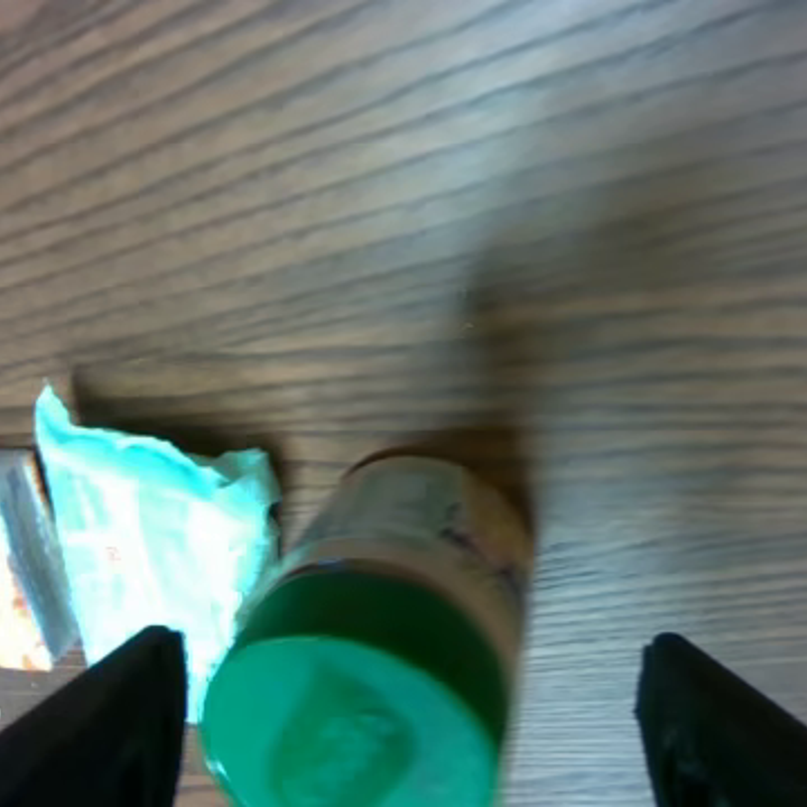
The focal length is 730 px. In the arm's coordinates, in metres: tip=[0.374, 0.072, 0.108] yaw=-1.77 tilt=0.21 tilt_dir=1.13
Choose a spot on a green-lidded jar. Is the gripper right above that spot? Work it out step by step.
Green-lidded jar: pixel (359, 693)
Where the gripper would land: (508, 374)
Offset right in the picture ≈ -0.020 m
Offset up in the picture ≈ -0.040 m
Picture right, in the arm's axes = (cos(yaw), sin(yaw)) = (cos(-1.77), sin(-1.77)) = (-0.198, -0.980)
Picture up, in the arm's axes = (-sin(yaw), cos(yaw)) = (0.980, -0.198)
Move = offset right * picture right + offset up * picture up = -0.020 * (-0.198, -0.980) + (-0.040) * (0.980, -0.198) = (-0.035, 0.028) m
New position = tip + move = (0.374, 0.072) + (-0.035, 0.028) = (0.339, 0.100) m
Length of the move = sqrt((-0.035)^2 + 0.028^2) = 0.045 m
Lined up (within 0.02 m)? 0.045 >= 0.02, so no
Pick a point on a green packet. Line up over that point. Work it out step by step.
Green packet: pixel (164, 512)
Where the gripper would land: (508, 374)
Offset right in the picture ≈ -0.092 m
Offset up in the picture ≈ -0.038 m
Picture right, in the arm's axes = (cos(yaw), sin(yaw)) = (cos(-1.77), sin(-1.77)) = (-0.198, -0.980)
Picture up, in the arm's axes = (-sin(yaw), cos(yaw)) = (0.980, -0.198)
Move = offset right * picture right + offset up * picture up = -0.092 * (-0.198, -0.980) + (-0.038) * (0.980, -0.198) = (-0.019, 0.098) m
New position = tip + move = (0.374, 0.072) + (-0.019, 0.098) = (0.355, 0.170) m
Length of the move = sqrt((-0.019)^2 + 0.098^2) = 0.100 m
Lined up already (within 0.02 m)? 0.100 >= 0.02, so no
